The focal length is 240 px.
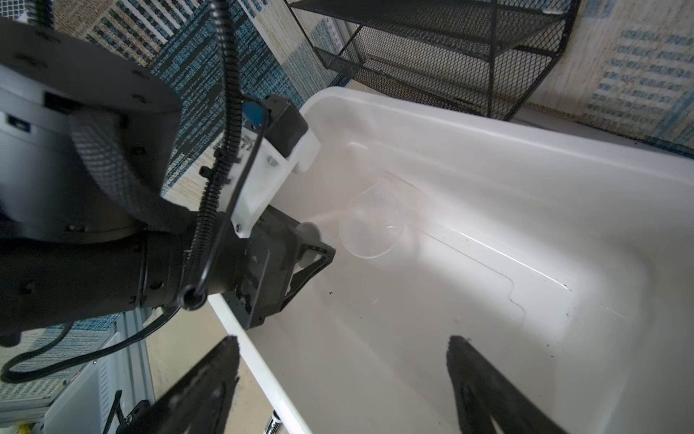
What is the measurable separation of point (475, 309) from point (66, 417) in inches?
31.90

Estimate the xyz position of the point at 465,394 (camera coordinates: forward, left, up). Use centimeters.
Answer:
(8.2, -4.1, -5.7)

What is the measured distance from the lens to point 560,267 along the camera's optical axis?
9.92 inches

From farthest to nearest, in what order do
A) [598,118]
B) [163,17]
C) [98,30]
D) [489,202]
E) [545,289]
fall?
[163,17], [98,30], [598,118], [545,289], [489,202]

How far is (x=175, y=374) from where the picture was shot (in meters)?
0.431

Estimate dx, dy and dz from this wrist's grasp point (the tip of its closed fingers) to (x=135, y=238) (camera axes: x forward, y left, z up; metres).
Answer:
(0.033, 0.108, 0.039)

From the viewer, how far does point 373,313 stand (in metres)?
0.324

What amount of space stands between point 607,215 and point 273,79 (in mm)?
536

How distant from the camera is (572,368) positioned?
0.750 feet

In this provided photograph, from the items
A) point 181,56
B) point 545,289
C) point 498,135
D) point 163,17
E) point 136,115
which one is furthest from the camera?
point 181,56

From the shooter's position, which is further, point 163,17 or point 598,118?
point 163,17

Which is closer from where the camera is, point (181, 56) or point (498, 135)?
point (498, 135)

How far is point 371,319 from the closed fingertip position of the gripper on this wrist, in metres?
0.244

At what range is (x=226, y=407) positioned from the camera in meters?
0.086

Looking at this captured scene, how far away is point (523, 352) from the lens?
245 millimetres

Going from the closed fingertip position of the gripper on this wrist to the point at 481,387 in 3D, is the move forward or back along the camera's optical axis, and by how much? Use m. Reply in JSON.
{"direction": "back", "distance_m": 0.022}

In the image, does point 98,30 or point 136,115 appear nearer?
point 136,115

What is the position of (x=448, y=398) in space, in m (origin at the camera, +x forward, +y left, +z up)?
(0.256, -0.110, -0.181)

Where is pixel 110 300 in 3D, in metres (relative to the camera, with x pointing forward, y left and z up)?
(0.121, 0.115, -0.040)

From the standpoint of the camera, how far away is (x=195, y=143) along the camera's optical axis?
47.6cm

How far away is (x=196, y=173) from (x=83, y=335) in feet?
1.385

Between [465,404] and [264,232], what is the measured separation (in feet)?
0.447

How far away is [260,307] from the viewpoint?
0.562 ft

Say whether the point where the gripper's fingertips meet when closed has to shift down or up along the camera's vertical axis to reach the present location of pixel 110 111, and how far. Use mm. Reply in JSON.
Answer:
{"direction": "up", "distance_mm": 83}

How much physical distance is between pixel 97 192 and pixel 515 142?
0.739ft

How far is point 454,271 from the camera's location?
30.0cm

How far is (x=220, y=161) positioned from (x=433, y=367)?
0.287 m
